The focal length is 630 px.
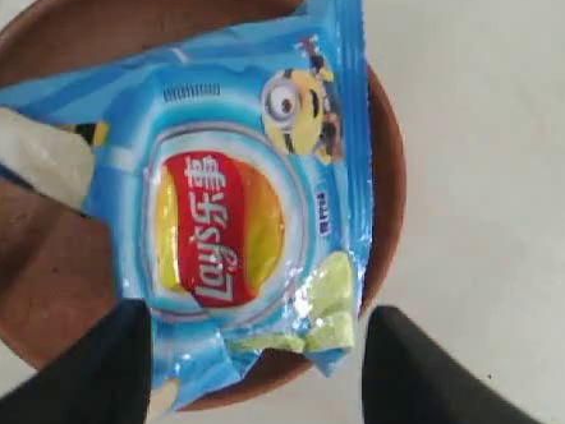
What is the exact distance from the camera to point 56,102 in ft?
0.494

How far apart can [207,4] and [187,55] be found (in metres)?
0.034

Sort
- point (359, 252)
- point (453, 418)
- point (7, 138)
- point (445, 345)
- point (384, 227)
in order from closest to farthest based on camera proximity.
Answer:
point (453, 418) < point (7, 138) < point (359, 252) < point (384, 227) < point (445, 345)

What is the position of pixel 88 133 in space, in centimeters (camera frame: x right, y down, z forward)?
(-4.8, -1.9, 15.2)

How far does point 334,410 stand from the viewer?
0.253m

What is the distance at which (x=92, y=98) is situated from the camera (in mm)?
153

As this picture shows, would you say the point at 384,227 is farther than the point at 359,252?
Yes

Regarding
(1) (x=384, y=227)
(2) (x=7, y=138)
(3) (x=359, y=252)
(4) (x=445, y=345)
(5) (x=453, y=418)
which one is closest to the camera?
(5) (x=453, y=418)

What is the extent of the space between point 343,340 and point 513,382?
0.127m

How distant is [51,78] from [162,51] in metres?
0.029

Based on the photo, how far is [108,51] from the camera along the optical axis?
19.3 cm

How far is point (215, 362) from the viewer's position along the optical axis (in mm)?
166

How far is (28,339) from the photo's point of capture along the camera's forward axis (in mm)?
206

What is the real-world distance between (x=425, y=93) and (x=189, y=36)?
93mm

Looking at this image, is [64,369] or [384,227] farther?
[384,227]

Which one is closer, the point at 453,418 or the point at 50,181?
the point at 453,418

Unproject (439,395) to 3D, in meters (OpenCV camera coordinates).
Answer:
(0.021, 0.024, 0.086)

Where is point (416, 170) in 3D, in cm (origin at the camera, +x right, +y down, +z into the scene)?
(5.0, -1.6, 24.2)

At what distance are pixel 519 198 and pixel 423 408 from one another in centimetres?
18.6

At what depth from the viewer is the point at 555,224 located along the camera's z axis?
26.3cm

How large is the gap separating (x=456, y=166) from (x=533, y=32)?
57mm

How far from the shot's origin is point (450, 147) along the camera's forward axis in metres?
0.244

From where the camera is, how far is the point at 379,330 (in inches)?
4.34
